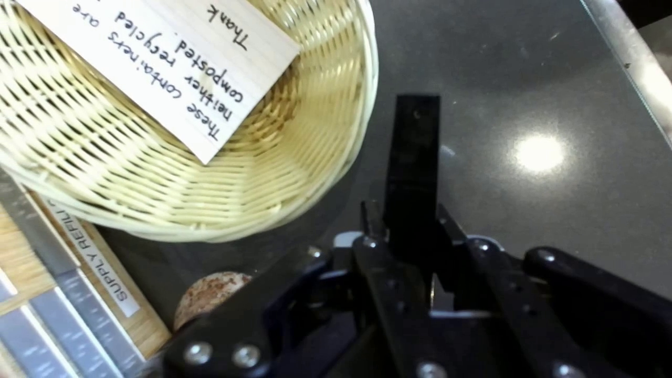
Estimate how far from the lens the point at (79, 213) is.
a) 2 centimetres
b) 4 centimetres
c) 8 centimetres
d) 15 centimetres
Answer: d
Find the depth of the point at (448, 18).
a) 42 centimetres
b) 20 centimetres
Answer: b
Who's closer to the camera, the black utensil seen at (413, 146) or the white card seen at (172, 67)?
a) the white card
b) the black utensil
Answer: b
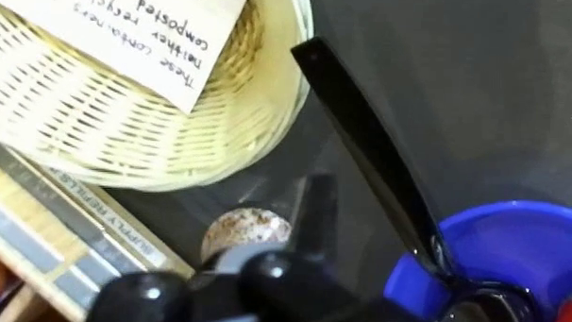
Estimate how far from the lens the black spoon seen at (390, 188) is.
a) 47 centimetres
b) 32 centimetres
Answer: b
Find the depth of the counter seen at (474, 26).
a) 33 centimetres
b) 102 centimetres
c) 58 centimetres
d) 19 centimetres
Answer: a
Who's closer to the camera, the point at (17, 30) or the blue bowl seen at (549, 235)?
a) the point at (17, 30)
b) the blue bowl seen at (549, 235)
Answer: b
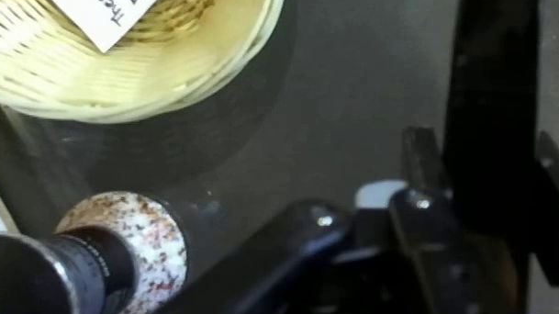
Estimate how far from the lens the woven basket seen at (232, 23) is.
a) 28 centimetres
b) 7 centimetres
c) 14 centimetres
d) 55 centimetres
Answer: a
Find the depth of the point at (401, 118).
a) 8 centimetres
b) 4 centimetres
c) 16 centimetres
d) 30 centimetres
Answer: d
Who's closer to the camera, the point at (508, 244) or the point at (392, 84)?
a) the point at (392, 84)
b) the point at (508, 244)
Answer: b
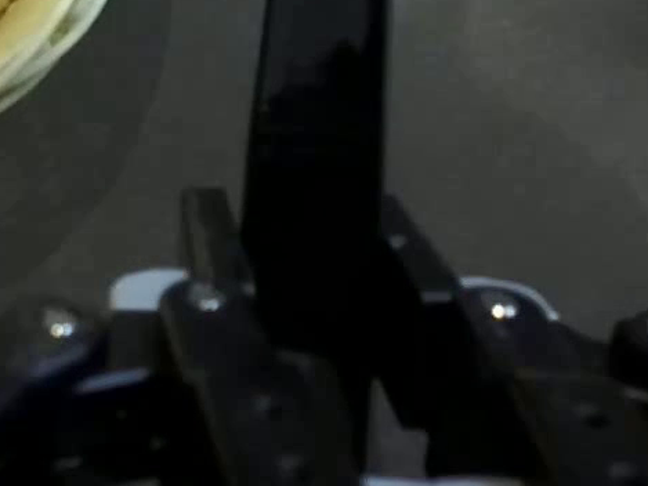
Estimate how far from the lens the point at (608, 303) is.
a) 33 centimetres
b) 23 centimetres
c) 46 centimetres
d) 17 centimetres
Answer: b
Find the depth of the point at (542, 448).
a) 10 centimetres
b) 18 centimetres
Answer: a
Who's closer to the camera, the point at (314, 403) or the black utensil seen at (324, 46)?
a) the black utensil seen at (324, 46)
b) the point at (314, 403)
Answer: b
